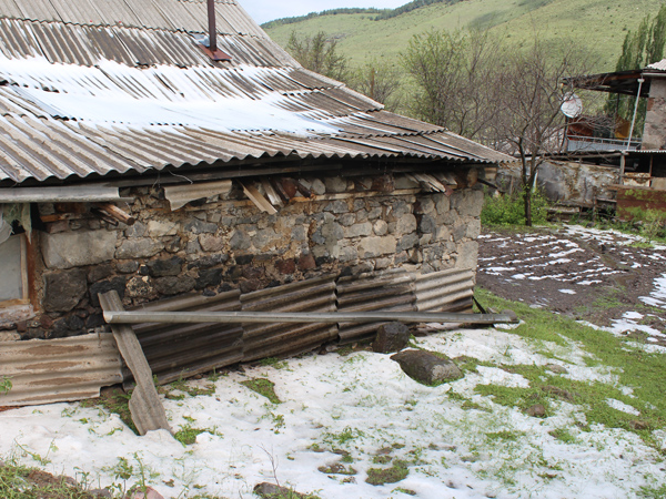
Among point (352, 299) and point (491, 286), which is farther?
point (491, 286)

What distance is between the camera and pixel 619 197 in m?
14.2

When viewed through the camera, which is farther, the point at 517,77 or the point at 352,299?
the point at 517,77

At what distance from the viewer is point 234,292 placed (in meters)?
4.91

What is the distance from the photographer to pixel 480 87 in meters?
18.7

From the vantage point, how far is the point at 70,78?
5.94m

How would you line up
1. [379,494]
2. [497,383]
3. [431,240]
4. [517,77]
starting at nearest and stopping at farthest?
[379,494], [497,383], [431,240], [517,77]

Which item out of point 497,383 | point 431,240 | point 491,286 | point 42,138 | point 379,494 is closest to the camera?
point 379,494

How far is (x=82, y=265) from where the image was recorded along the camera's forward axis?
13.6ft

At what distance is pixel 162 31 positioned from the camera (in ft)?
25.8

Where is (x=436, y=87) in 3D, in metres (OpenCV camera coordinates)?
(3.42, -5.40, 18.33)

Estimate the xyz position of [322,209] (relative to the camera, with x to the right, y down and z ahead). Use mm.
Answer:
(-113, -413, 5539)

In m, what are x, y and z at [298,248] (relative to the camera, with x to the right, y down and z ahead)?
(-0.36, -0.01, 5.43)

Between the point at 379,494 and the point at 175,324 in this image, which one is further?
the point at 175,324

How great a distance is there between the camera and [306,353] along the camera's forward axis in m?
5.55

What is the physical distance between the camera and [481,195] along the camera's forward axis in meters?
7.05

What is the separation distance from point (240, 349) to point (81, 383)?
1.44 meters

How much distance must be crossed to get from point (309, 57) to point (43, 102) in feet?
61.8

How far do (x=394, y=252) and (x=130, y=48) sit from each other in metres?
4.47

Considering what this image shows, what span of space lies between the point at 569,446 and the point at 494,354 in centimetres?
175

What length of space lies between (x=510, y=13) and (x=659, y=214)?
1581 inches

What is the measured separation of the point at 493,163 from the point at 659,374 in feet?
9.04

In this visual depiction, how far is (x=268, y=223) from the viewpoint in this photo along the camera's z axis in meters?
5.14
